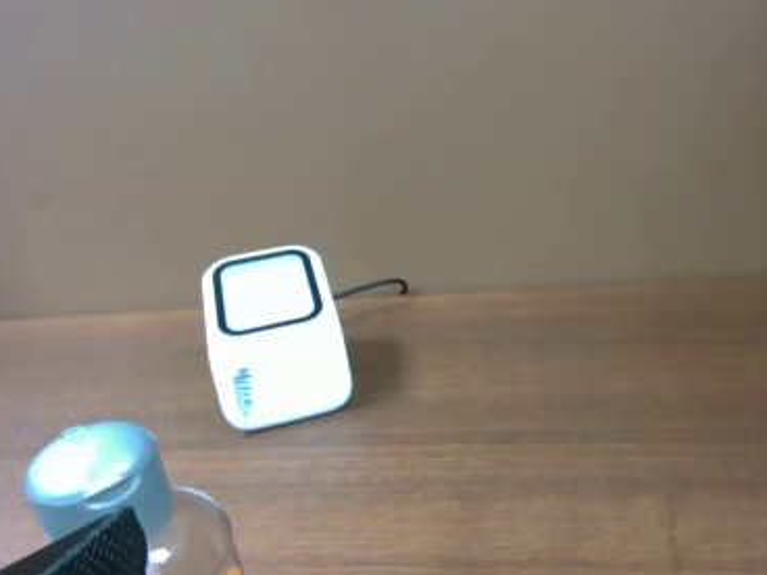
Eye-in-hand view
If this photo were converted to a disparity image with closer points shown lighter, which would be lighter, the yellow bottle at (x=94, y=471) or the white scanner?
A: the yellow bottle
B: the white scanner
A: the yellow bottle
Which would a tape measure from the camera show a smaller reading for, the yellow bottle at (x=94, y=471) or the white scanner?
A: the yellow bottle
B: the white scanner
A: the yellow bottle
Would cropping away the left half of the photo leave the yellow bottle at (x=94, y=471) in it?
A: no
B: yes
A: no
